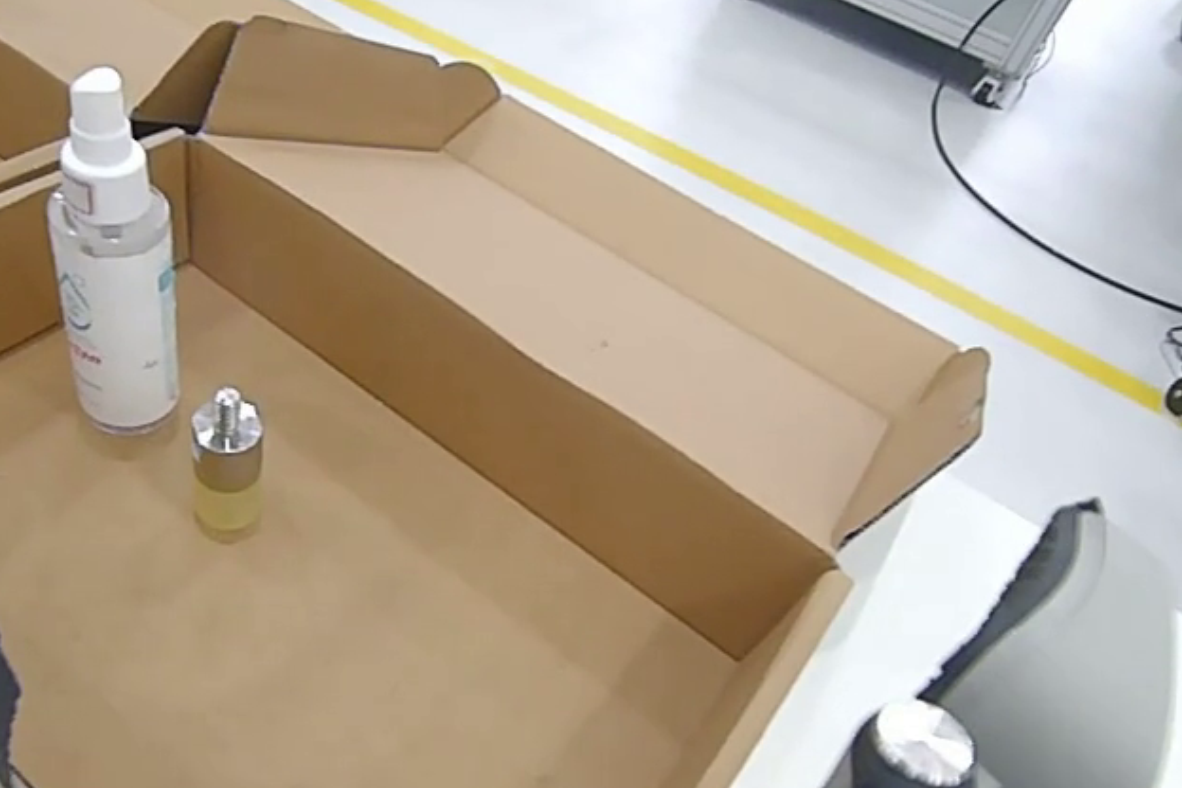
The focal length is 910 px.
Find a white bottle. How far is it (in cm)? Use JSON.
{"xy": [110, 232], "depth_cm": 29.9}
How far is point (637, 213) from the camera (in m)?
0.537
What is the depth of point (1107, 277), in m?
1.939
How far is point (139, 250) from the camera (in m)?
0.307
